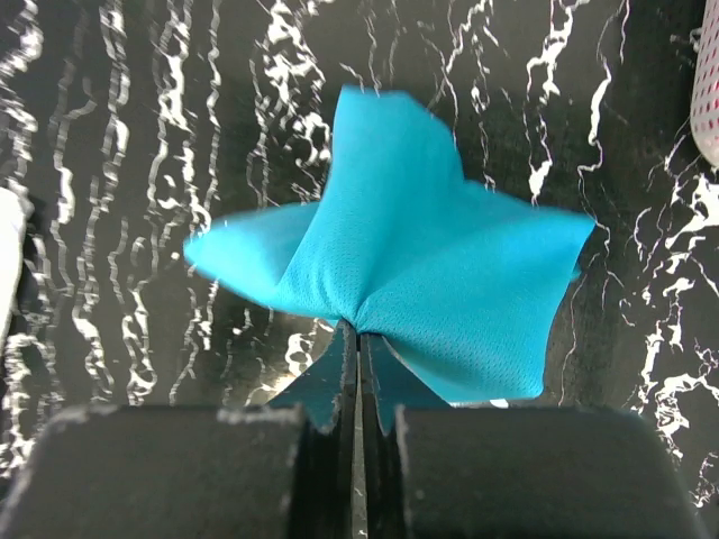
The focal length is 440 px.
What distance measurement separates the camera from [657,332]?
0.34 meters

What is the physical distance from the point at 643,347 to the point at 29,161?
22.56 inches

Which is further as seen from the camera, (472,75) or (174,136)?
(174,136)

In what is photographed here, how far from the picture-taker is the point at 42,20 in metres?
0.40

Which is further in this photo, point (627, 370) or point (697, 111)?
point (627, 370)

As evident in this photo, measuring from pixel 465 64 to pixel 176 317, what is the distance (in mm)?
334

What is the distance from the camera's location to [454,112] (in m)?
0.35

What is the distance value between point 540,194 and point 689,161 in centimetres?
10.9

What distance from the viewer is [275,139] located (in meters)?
0.38

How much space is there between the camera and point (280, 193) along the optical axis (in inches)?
15.02

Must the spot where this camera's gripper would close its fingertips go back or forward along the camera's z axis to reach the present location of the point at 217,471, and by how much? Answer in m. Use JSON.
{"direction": "back", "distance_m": 0.117}

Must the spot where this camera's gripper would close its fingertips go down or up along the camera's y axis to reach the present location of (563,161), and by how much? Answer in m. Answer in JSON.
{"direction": "up", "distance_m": 0.108}

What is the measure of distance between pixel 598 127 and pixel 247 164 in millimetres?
287

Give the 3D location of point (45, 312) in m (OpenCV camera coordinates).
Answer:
(-0.316, 0.038, 0.431)

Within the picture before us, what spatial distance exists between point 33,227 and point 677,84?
0.57 metres

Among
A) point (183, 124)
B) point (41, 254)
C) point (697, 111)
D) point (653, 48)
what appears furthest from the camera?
point (41, 254)

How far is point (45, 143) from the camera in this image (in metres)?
0.41

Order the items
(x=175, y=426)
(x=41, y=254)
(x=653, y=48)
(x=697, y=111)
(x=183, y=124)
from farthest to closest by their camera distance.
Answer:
(x=41, y=254) > (x=183, y=124) > (x=653, y=48) > (x=697, y=111) > (x=175, y=426)

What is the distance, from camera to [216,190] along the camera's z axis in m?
0.39

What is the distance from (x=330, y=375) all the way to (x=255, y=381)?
32.6 cm

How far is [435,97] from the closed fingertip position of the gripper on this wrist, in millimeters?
268

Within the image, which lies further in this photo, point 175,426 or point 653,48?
point 653,48

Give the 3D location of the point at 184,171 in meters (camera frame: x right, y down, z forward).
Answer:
(-0.161, -0.093, 0.394)

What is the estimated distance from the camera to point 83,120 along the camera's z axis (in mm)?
406

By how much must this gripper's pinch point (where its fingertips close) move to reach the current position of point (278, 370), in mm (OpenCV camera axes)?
(-76, 67, 247)

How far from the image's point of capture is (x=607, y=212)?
341 millimetres

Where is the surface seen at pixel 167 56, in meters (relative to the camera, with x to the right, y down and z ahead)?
(-0.174, -0.194, 0.387)
